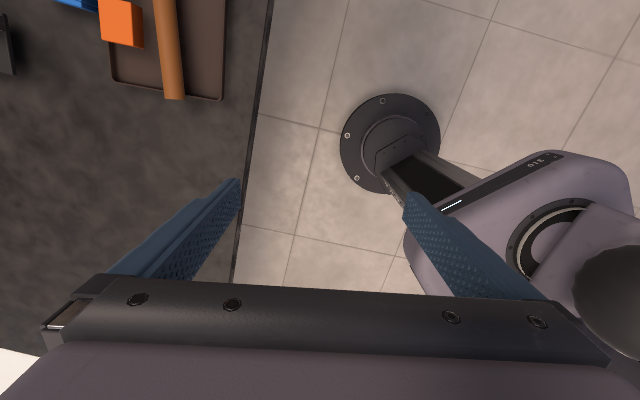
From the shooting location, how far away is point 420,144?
1149 mm

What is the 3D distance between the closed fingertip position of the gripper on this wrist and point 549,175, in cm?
29.8

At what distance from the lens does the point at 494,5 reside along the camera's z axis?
1094 mm

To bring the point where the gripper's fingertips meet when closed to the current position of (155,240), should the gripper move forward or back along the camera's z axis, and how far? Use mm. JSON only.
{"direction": "back", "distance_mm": 95}

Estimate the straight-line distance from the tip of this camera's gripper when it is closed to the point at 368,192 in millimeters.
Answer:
1215

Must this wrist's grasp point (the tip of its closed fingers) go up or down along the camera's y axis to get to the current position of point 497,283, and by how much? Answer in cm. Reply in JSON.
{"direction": "down", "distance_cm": 3.4}

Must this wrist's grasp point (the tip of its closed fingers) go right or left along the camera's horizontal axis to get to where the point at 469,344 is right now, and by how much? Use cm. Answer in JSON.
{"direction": "right", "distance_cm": 3.3}

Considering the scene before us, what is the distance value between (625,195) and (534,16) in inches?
48.02

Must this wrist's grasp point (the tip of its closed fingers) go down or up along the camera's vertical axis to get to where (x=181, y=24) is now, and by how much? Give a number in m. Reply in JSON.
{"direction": "up", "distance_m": 0.292}

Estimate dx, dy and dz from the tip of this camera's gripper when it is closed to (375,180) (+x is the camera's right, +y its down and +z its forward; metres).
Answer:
(0.275, -0.097, 1.116)

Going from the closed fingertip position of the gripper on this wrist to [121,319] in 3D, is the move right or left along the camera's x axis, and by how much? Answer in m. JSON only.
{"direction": "left", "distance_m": 0.049}

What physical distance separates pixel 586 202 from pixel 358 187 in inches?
42.26

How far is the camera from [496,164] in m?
1.34

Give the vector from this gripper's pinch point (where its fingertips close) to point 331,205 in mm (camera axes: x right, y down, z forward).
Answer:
(59, 30, 1215)

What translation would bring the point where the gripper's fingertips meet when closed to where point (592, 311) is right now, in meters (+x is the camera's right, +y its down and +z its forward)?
(0.254, 0.106, 0.040)

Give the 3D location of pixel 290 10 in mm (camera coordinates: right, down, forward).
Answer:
(-123, -787, 1097)

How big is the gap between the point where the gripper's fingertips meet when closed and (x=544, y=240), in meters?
0.32

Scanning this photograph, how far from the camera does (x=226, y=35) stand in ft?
1.46

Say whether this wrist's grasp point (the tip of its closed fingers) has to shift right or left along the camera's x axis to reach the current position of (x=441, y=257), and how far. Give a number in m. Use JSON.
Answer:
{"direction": "right", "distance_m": 0.064}

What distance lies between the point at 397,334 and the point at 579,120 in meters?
1.76
